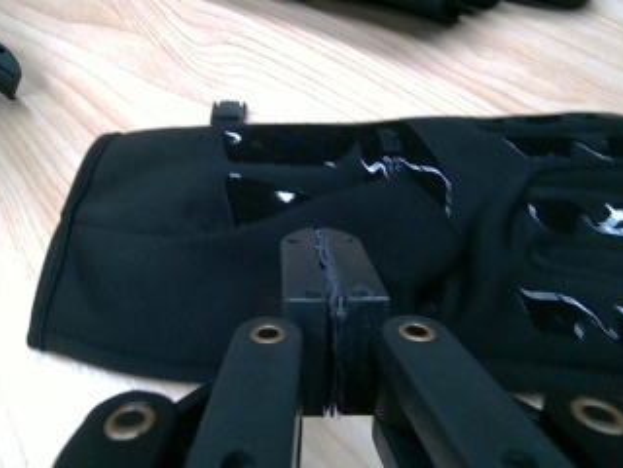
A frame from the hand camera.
camera to the point at (546,201) longer than camera to the point at (222,180)? Answer yes or no.
no
camera to the point at (507,127) longer than camera to the point at (394,75)? Answer yes or no.
no
camera to the point at (69,246) longer than camera to the point at (365,110)? Answer yes or no.
no
What's the camera depth reading for the point at (549,289), in cm?
approx. 10.1 cm
Measure the straight-line distance from the point at (507,127) to the point at (549,289). I need it in cm.
approx. 7.4 cm
